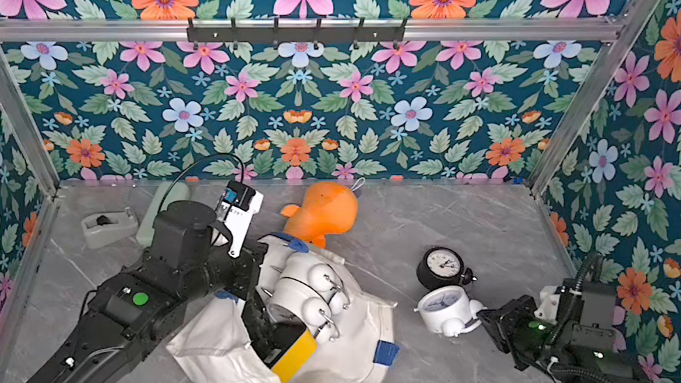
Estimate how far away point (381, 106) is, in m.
1.11
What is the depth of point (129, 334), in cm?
50.5
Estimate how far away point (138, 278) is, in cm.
58.2
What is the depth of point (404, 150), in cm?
120.7
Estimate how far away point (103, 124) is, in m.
1.15
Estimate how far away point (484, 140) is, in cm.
117.2
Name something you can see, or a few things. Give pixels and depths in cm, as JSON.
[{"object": "small white grey device", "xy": [97, 232], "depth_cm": 109.2}]
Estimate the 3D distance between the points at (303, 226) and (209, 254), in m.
0.47
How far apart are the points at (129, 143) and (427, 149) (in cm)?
69.6
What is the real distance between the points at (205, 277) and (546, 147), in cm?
95.4
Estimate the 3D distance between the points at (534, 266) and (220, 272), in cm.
77.6
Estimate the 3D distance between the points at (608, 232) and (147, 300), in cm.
95.7
